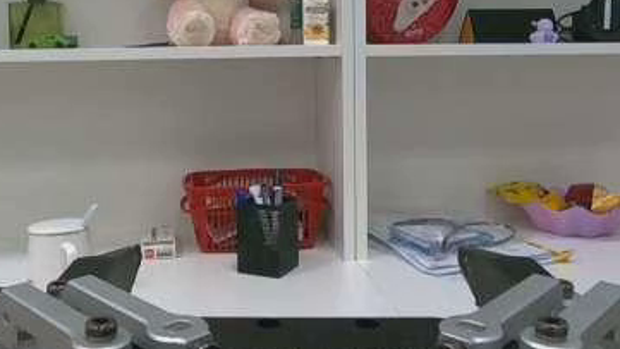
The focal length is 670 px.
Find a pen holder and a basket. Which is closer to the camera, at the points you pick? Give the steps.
Pen holder: at (267, 229), depth ≈ 97.7 cm
Basket: at (220, 219), depth ≈ 109.6 cm
Compare the depths: 97.7 < 109.6
Answer: pen holder
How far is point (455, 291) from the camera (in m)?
0.916
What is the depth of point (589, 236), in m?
1.162
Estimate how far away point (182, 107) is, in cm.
124.2
